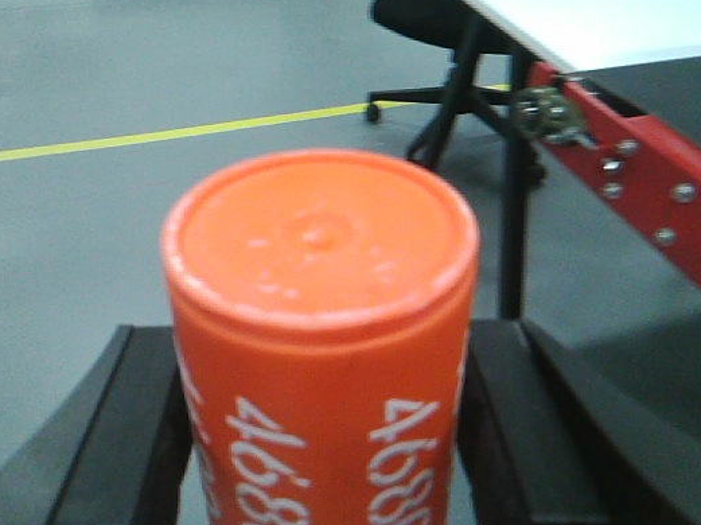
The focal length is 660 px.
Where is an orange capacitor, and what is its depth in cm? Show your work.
Position in the image: (320, 267)
Endpoints: (175, 339), (464, 339)
Apparent size = 464 − 175 = 289 px
Physical size ≈ 3.8 cm
Distance from the camera = focal length × physical size / apparent size = 660 × 3.8 / 289 = 8.7 cm
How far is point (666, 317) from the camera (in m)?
1.573
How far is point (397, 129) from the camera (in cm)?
229.0
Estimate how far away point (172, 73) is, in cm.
259.8
